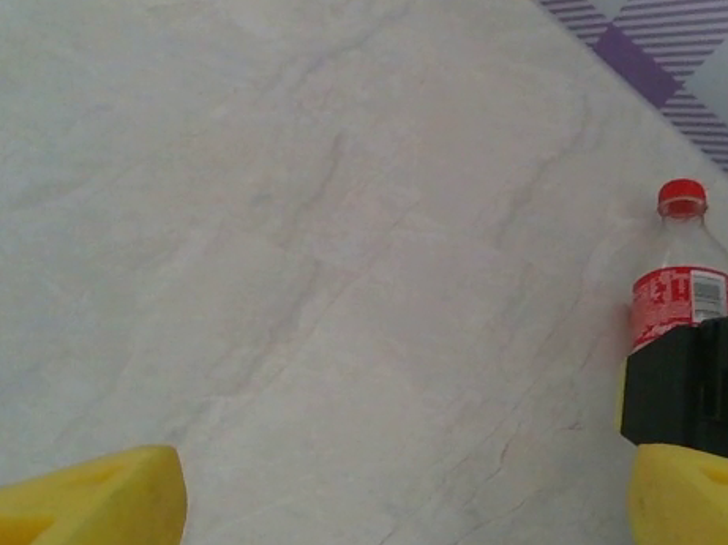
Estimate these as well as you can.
After a pan to centre the red-capped bottle located at [689, 281] that goes twice as far as needed, on which side of centre does the red-capped bottle located at [689, 281] end up, left or right?
=> left
A scan reads the image's pixels row by row starting from the top. Which does it reach first, the red cap located at [682, 195] or the red-capped bottle located at [689, 281]?
=> the red cap
